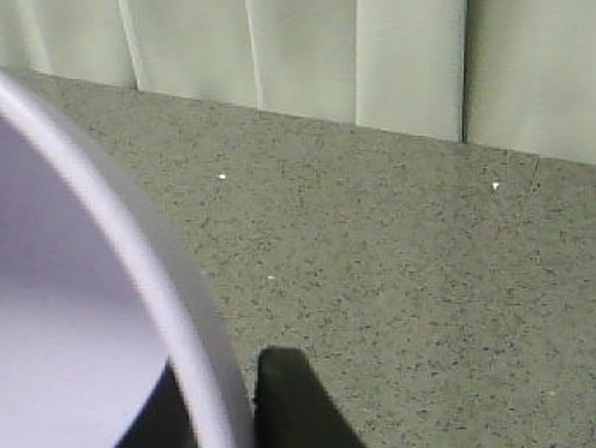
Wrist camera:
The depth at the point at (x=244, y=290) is 0.618 meters.
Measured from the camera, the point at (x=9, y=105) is 0.096 meters away.
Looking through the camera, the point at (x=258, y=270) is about 0.631 meters away.
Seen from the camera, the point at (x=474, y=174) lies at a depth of 0.697 meters.
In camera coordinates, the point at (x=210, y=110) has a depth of 0.798 meters.
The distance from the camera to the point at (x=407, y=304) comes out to 0.597 meters.
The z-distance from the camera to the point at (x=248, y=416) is 0.101 meters.
